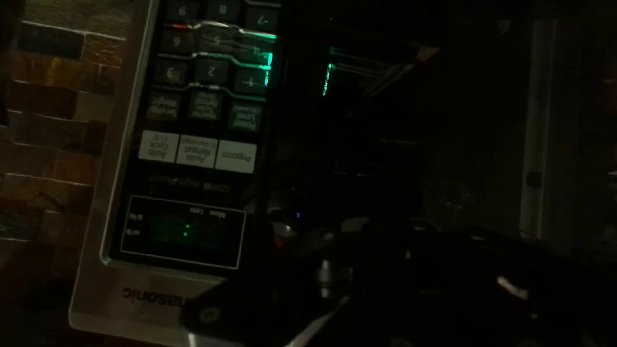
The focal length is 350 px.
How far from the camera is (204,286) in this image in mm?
177

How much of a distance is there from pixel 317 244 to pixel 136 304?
4.62 inches

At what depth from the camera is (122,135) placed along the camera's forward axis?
0.186 metres

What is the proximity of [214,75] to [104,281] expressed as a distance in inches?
4.70

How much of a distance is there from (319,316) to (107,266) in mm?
124

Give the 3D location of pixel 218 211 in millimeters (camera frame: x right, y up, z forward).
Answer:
(-48, -19, 181)

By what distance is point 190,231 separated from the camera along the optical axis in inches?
7.11

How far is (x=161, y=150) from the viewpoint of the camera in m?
0.185

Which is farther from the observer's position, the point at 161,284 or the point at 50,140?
the point at 50,140

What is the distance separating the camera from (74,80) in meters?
0.608

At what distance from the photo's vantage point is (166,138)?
0.608 feet

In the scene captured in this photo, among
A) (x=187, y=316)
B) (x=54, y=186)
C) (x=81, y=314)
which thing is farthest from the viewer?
(x=54, y=186)

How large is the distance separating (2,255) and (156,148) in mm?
547

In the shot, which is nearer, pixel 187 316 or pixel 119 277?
pixel 187 316

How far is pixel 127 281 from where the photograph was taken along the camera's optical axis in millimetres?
179

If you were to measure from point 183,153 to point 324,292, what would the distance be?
10.7 centimetres

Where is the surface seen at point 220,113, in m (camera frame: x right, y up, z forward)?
(-0.048, 0.032, 0.185)

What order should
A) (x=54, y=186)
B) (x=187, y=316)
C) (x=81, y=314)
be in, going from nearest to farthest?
(x=187, y=316)
(x=81, y=314)
(x=54, y=186)

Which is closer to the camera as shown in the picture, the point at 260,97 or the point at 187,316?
the point at 187,316

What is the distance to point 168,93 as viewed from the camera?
0.615ft

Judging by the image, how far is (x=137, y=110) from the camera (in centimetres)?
18.7

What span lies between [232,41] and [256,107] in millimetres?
38

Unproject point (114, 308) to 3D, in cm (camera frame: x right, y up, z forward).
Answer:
(-9.9, -6.7, 17.8)
